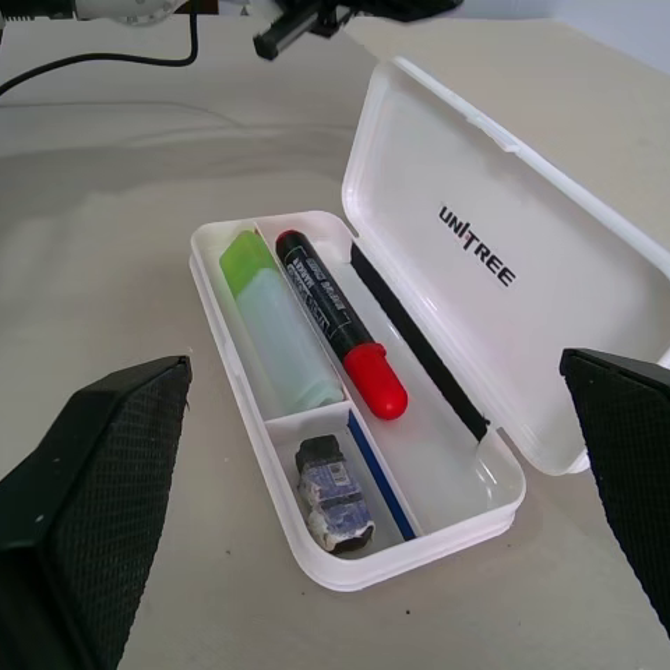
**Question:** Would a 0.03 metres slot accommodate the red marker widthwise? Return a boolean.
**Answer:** true

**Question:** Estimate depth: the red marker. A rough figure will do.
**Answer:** 0.23 metres

